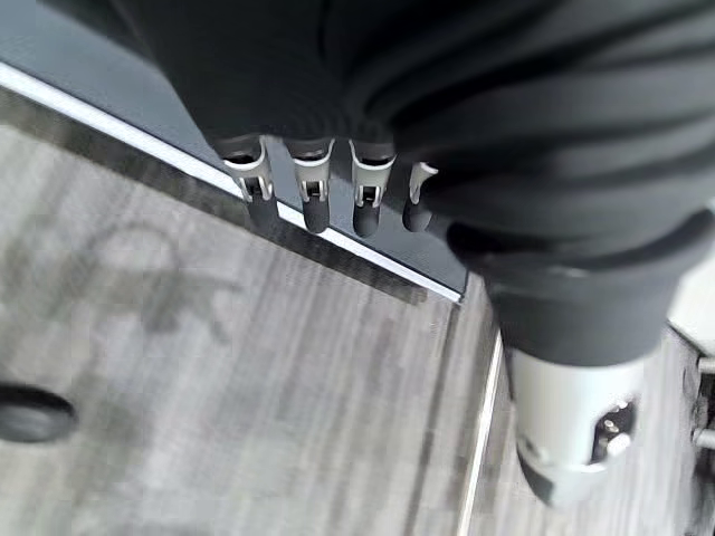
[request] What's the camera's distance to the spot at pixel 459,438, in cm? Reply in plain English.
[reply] Looking through the camera, the spot at pixel 459,438 is about 89.4 centimeters away.
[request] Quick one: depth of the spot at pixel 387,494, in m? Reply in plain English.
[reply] The spot at pixel 387,494 sits 0.750 meters from the camera.
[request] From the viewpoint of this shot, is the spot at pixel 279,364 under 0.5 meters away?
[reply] No.
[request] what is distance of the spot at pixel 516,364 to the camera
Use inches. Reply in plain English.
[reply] The spot at pixel 516,364 appears at a camera distance of 4.6 inches.
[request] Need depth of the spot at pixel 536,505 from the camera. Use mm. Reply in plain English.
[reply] The depth of the spot at pixel 536,505 is 1063 millimeters.
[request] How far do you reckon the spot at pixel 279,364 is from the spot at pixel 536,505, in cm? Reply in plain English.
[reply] Measured in 3D, the distance from the spot at pixel 279,364 to the spot at pixel 536,505 is 95.4 centimeters.
